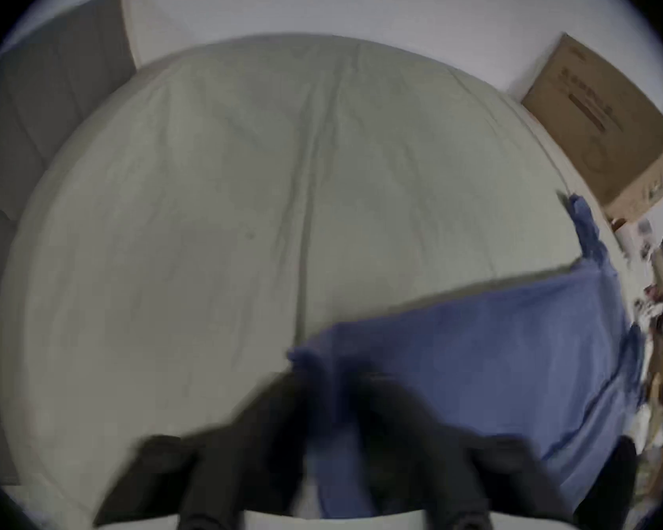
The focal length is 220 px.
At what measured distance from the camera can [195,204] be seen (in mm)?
148

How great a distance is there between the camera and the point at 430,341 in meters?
0.14

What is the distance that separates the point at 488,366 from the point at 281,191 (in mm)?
215

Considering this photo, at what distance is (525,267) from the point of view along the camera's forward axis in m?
0.17

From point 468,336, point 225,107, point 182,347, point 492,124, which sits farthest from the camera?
point 492,124

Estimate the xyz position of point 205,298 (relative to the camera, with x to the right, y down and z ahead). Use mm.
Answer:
(-77, 20, 123)

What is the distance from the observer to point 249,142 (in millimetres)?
180

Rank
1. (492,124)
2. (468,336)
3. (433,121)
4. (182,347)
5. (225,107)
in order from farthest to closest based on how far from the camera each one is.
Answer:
(492,124) → (433,121) → (225,107) → (468,336) → (182,347)

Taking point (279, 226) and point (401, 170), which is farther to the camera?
point (401, 170)

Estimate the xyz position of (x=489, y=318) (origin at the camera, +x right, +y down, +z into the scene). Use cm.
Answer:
(12.6, 4.2, 14.7)

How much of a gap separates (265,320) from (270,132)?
0.17 m

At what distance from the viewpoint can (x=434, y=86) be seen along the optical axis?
32.3 cm

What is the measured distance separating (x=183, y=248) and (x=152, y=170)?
10.9 cm

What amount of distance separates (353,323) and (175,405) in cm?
12.4

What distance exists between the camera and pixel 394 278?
0.14 meters

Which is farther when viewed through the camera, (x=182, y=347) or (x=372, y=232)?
(x=372, y=232)

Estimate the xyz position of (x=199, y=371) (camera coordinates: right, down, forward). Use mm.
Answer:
(-77, 61, 106)

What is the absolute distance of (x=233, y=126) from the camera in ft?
0.62

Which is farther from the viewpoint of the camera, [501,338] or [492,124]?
[492,124]

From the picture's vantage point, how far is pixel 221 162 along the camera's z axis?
0.17 meters

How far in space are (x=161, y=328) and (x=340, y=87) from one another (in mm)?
340

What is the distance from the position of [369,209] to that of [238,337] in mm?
125

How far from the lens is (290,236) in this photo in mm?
146
